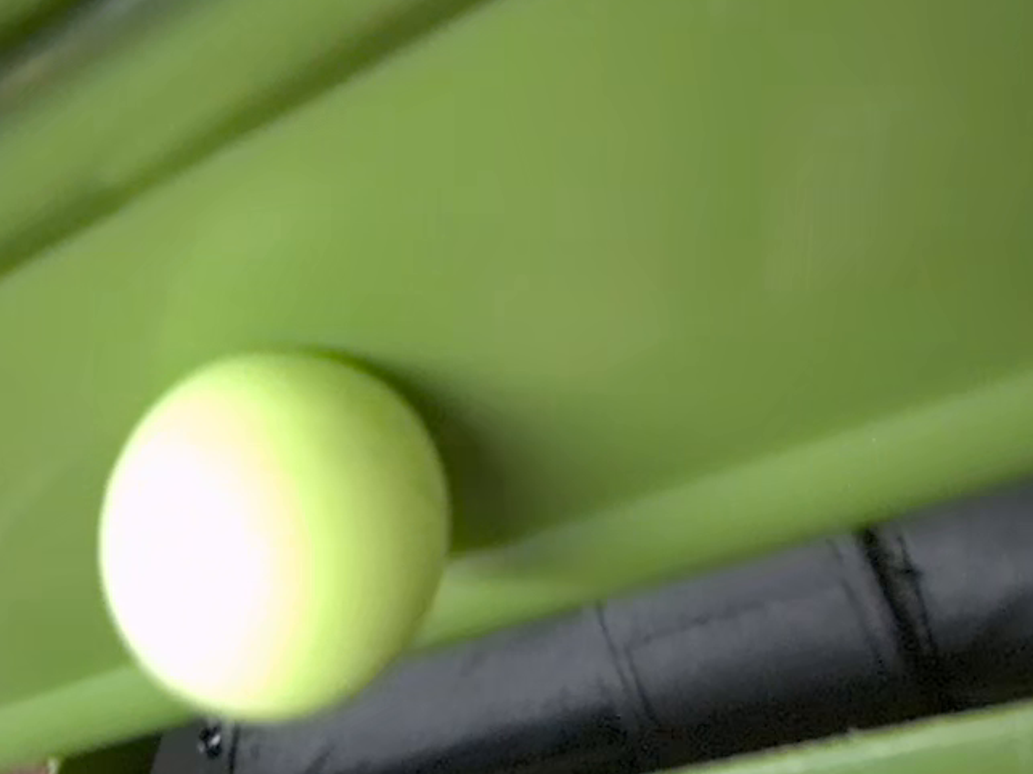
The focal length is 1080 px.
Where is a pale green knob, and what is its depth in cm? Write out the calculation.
Pixel: (270, 548)
Endpoints: (100, 536), (447, 536)
Apparent size = 447 - 100 = 347 px
Physical size ≈ 2.2 cm
Depth = focal length · physical size / apparent size = 1080 · 2.2 / 347 = 6.8 cm
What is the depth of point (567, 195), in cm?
6.1
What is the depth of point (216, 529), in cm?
6.5
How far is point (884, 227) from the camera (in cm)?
6.2
